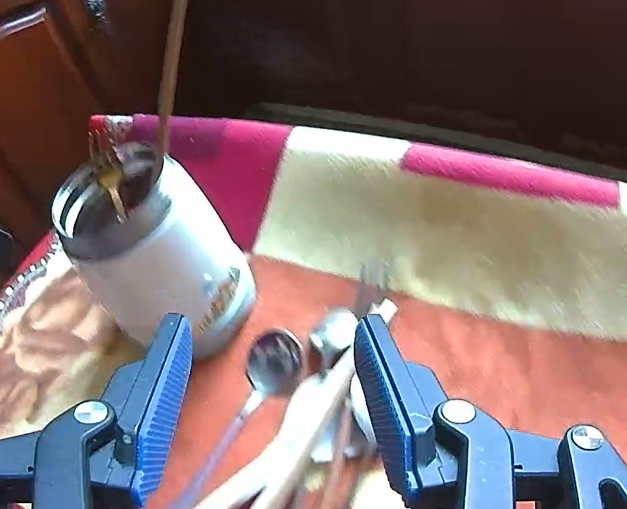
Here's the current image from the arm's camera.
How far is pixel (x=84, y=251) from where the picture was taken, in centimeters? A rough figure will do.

Maybe 22 cm.

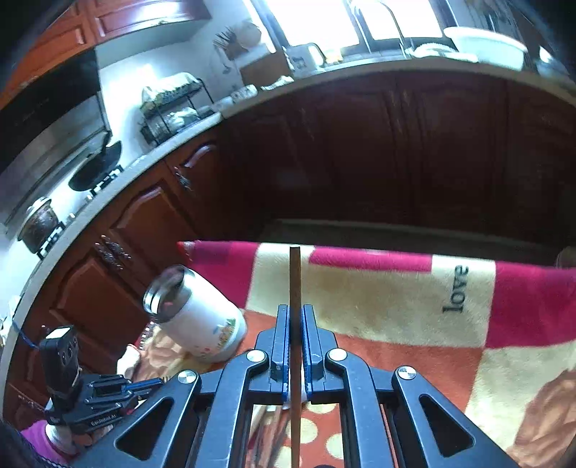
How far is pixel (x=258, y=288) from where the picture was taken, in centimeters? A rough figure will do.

Maybe 34 cm.

